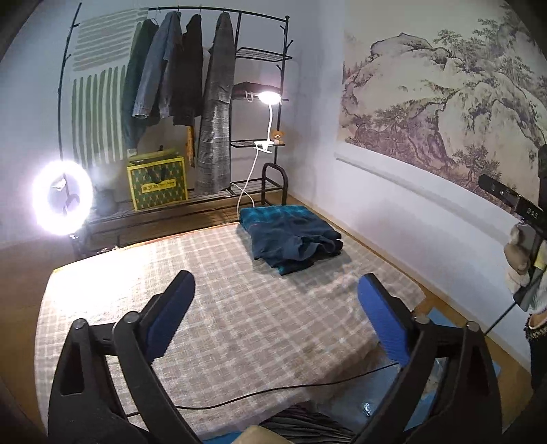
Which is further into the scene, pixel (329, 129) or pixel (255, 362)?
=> pixel (329, 129)
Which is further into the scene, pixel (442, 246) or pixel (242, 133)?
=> pixel (242, 133)
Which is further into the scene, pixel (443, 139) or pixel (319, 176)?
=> pixel (319, 176)
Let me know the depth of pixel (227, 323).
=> approximately 41.9 cm
